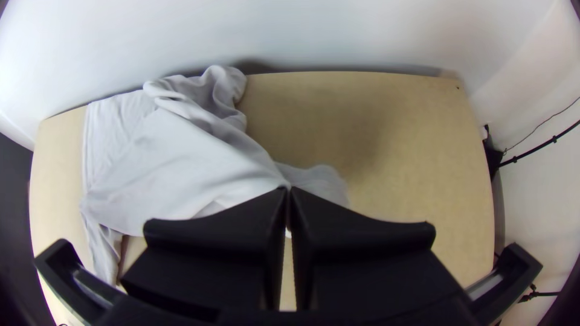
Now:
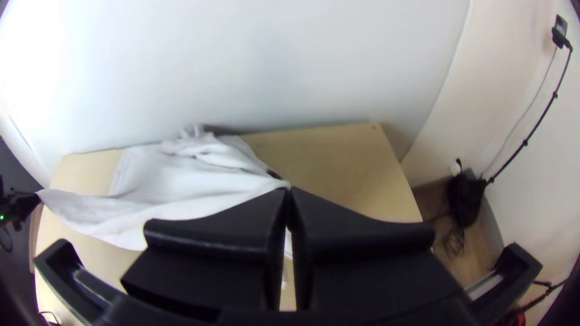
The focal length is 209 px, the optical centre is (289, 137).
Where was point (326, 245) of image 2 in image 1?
on the gripper
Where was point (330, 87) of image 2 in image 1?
[422, 23]
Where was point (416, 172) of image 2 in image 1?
hidden
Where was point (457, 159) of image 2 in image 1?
[485, 124]
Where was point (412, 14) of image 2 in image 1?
out of view
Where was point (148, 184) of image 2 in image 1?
[141, 163]
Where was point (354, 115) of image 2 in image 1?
[431, 64]
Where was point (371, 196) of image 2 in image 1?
[459, 184]
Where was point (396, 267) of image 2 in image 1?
on the gripper
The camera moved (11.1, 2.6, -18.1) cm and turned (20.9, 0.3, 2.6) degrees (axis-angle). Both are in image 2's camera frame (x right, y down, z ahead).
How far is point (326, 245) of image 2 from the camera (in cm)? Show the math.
In image 1: it moves with the camera, so can't triangulate
Depth: about 3.8 cm
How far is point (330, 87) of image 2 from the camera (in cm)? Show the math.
In image 1: (422, 23)
Lens distortion: too large to triangulate
Depth: about 48.4 cm
